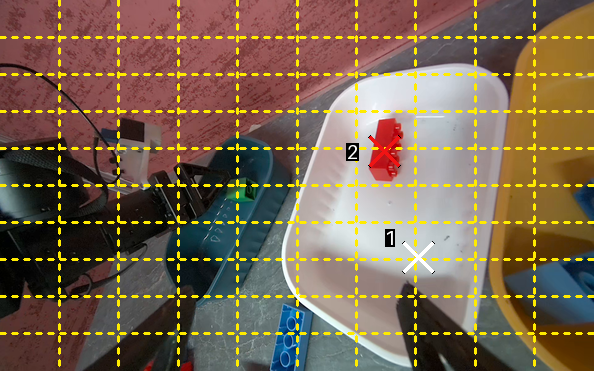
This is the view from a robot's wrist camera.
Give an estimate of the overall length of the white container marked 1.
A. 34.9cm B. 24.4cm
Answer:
B. 24.4cm
